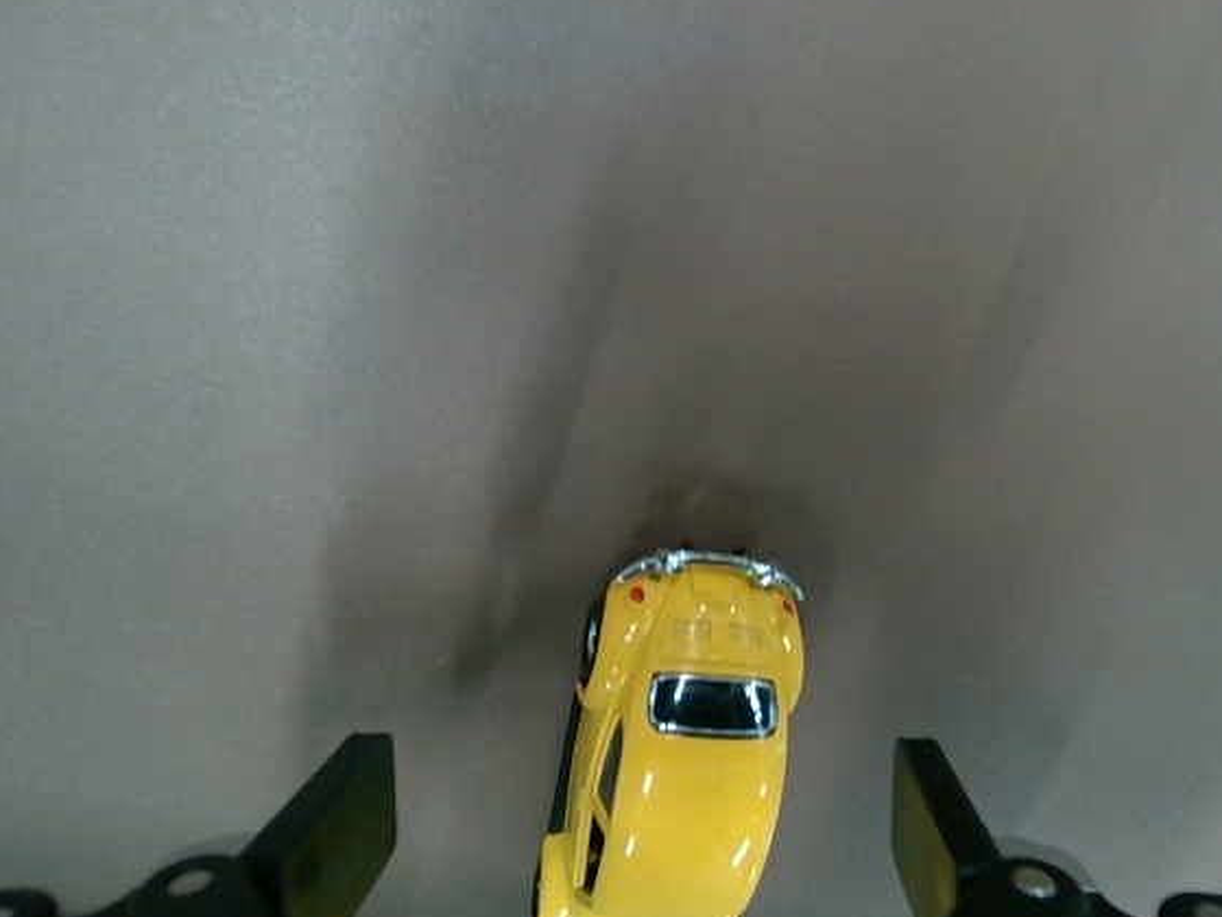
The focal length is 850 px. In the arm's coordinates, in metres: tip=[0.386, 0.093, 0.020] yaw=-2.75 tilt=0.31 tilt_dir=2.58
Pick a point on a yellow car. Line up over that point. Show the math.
Yellow car: at (677, 743)
Going straight down, the gripper lands at: (647, 755)
Offset right in the picture ≈ 0.005 m
Offset up in the picture ≈ 0.009 m
Picture right, in the arm's axes = (cos(yaw), sin(yaw)) = (cos(-2.75), sin(-2.75)) = (-0.924, -0.382)
Picture up, in the arm's axes = (-sin(yaw), cos(yaw)) = (0.382, -0.924)
Move = offset right · picture right + offset up · picture up = 0.005 · (-0.924, -0.382) + 0.009 · (0.382, -0.924) = (-0.001, -0.010) m
Goal = tip + move = (0.386, 0.093) + (-0.001, -0.010) = (0.385, 0.083) m
Length of the move = √((-0.001)² + (-0.010)²) = 0.010 m
Lined up before moving (within 0.02 m)? 0.010 < 0.02, so yes
